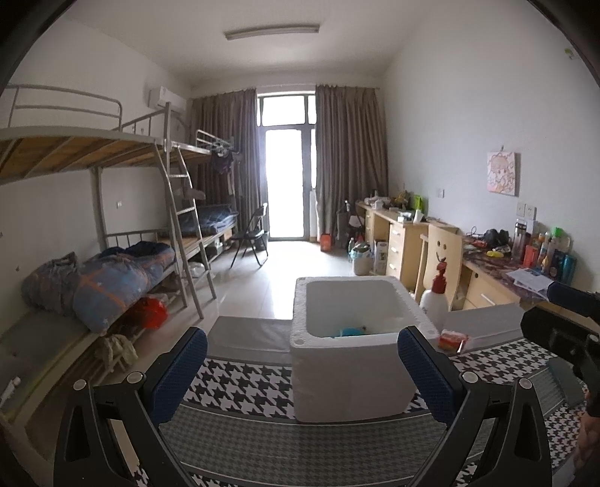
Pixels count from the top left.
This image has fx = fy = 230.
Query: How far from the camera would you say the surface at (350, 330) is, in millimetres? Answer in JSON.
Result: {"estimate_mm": 326}
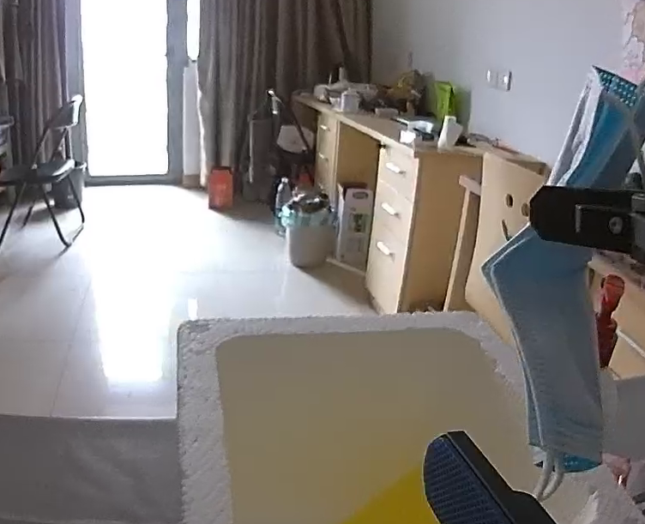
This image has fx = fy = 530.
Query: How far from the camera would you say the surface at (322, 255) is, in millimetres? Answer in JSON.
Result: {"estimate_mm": 2544}
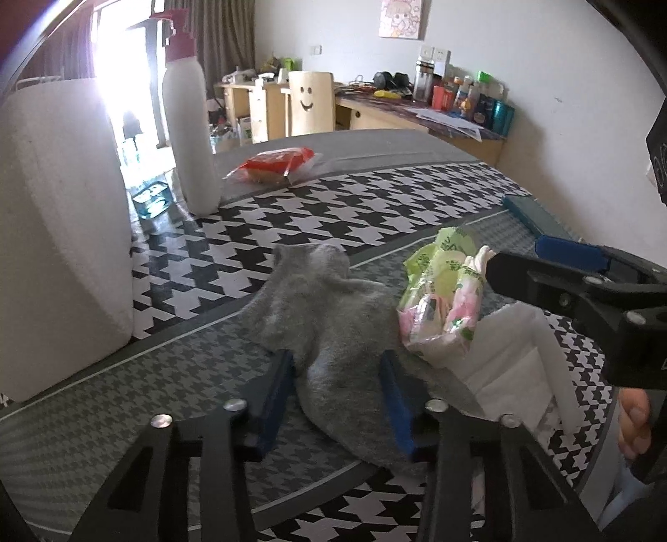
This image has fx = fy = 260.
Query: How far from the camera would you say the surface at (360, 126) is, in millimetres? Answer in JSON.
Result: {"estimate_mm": 713}
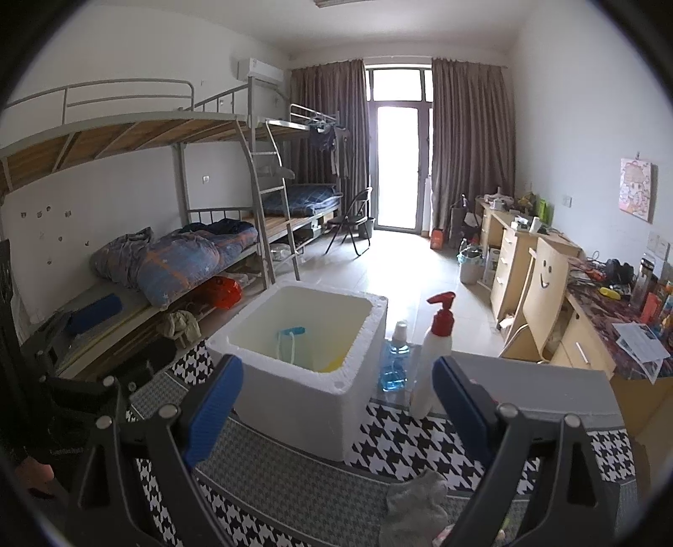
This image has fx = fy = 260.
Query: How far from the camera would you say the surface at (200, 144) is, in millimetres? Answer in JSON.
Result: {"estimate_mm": 2092}
